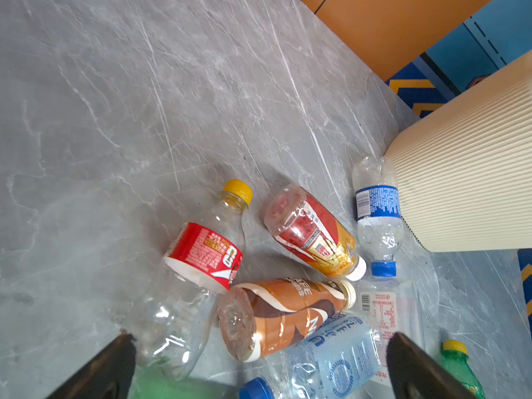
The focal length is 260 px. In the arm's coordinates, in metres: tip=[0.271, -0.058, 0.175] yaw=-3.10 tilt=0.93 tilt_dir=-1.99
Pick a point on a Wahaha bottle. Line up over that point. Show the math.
Wahaha bottle: pixel (170, 317)
Spot straight below the gripper: (183, 326)
Offset right in the picture ≈ -0.009 m
Offset up in the picture ≈ 0.005 m
Picture right, in the arm's axes = (cos(yaw), sin(yaw)) = (cos(-3.10), sin(-3.10)) = (-0.999, -0.042)
Picture up, in the arm's axes = (-sin(yaw), cos(yaw)) = (0.042, -0.999)
Move = offset right × picture right + offset up × picture up = -0.009 × (-0.999, -0.042) + 0.005 × (0.042, -0.999) = (0.009, -0.005) m
Goal = tip + move = (0.271, -0.058) + (0.009, -0.005) = (0.280, -0.063) m
Distance to move = √(0.009² + (-0.005)²) = 0.010 m
Lined up before the move (within 0.02 m)? 0.010 < 0.02, so yes
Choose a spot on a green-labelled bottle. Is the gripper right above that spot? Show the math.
Green-labelled bottle: pixel (456, 365)
Spot straight below the gripper: (183, 326)
Offset right in the picture ≈ 0.414 m
Offset up in the picture ≈ -0.073 m
Picture right, in the arm's axes = (cos(yaw), sin(yaw)) = (cos(-3.10), sin(-3.10)) = (-0.999, -0.042)
Picture up, in the arm's axes = (-sin(yaw), cos(yaw)) = (0.042, -0.999)
Move = offset right × picture right + offset up × picture up = 0.414 × (-0.999, -0.042) + (-0.073) × (0.042, -0.999) = (-0.417, 0.056) m
Goal = tip + move = (0.271, -0.058) + (-0.417, 0.056) = (-0.146, -0.002) m
Distance to move = √((-0.417)² + 0.056²) = 0.421 m
Lined up (within 0.02 m)? 0.421 ≥ 0.02, so no
